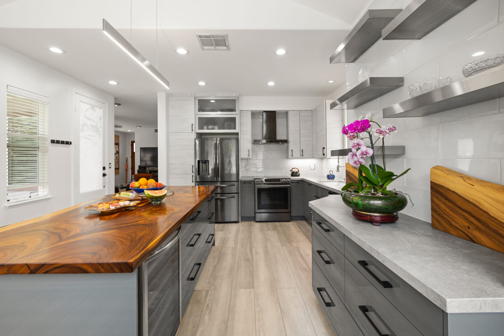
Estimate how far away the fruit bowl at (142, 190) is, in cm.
222.7
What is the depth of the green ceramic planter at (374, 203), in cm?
121.5
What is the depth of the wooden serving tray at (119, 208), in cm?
160.6
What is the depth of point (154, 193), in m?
1.81
